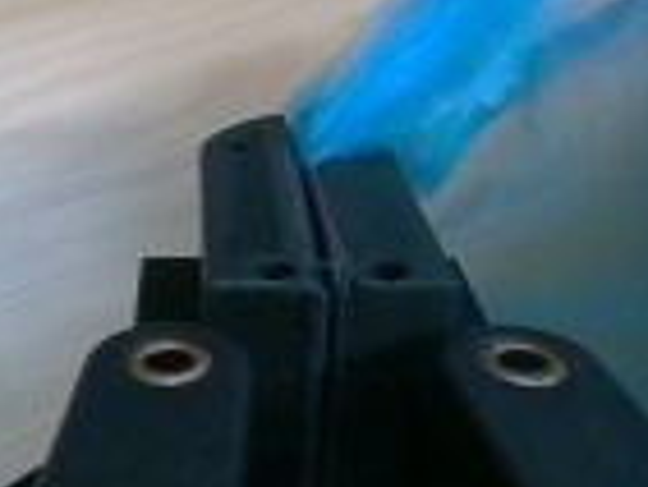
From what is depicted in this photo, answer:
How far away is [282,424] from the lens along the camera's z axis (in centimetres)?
8.4

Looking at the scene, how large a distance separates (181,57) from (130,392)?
0.28 m

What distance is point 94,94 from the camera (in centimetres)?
31.3

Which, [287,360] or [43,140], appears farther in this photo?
[43,140]

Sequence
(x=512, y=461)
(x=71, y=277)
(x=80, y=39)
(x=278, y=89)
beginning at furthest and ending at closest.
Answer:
(x=278, y=89) > (x=80, y=39) > (x=71, y=277) > (x=512, y=461)

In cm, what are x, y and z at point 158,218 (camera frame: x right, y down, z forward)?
(-5.1, -0.8, 30.0)

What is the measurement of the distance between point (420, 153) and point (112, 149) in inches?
7.90

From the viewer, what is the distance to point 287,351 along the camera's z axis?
0.08 meters

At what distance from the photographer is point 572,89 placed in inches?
5.95

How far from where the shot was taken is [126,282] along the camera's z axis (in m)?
0.28

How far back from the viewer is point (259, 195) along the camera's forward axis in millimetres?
96

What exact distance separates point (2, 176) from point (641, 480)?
24.3 centimetres

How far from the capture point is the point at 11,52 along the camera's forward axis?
0.992ft

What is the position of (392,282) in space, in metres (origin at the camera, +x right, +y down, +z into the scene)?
(0.005, 0.003, 0.082)

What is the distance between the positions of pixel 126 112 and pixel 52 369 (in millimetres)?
96

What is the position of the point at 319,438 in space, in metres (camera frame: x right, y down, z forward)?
(-0.001, 0.016, 0.085)

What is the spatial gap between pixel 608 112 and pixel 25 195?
0.18 metres

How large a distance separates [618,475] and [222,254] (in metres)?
0.04

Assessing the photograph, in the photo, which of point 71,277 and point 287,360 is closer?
point 287,360

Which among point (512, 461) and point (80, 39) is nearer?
point (512, 461)

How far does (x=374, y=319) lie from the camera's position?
0.08 meters

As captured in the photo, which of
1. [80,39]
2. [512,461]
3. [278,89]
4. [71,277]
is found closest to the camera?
[512,461]

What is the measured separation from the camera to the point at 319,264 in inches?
3.45
